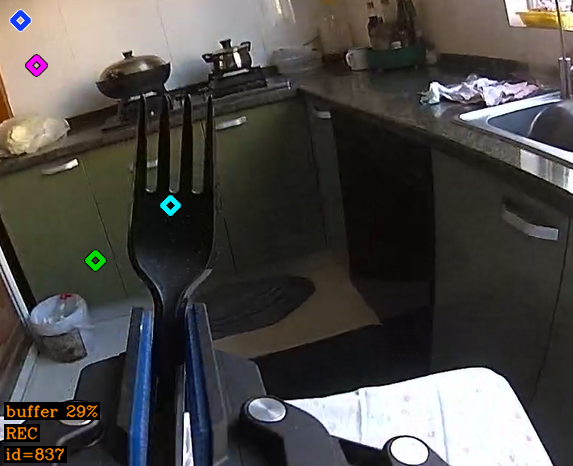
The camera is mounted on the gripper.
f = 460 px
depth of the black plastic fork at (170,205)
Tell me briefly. Maybe 0.13 m.
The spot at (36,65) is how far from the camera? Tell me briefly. About 1.83 m.
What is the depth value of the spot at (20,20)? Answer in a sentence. Its depth is about 1.73 m.
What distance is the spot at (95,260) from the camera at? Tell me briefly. Approximately 1.73 m.
